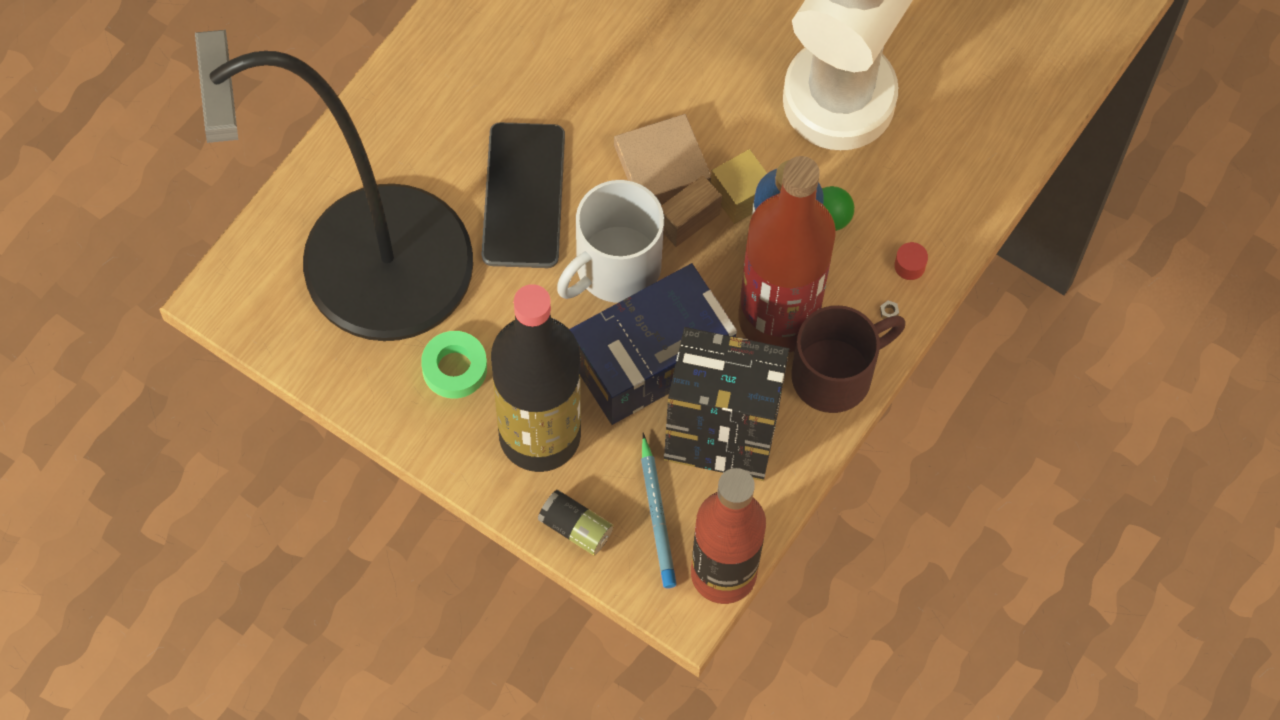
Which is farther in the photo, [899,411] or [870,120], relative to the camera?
[899,411]

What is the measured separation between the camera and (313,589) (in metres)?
3.104

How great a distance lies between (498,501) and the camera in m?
2.364

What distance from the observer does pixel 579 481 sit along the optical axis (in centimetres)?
237.2

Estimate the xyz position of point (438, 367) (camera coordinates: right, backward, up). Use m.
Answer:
(-0.187, -2.413, -0.007)

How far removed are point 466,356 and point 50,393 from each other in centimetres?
96.2

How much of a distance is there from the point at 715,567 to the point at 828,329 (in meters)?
0.285

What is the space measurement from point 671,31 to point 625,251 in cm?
24.5

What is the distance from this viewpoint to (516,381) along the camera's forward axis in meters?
2.195

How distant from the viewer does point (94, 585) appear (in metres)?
3.102

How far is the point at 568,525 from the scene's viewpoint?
2324mm

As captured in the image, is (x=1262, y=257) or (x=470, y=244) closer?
(x=470, y=244)

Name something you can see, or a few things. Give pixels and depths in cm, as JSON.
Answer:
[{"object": "battery", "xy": [575, 522], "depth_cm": 232.3}, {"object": "box", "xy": [662, 157], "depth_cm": 247.7}]

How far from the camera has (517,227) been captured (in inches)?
96.88

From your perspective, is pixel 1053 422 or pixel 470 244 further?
pixel 1053 422

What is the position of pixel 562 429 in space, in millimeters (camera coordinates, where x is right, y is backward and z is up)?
(-69, -2295, -61)

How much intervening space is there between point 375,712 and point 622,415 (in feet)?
2.657

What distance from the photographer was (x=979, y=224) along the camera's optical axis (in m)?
2.478
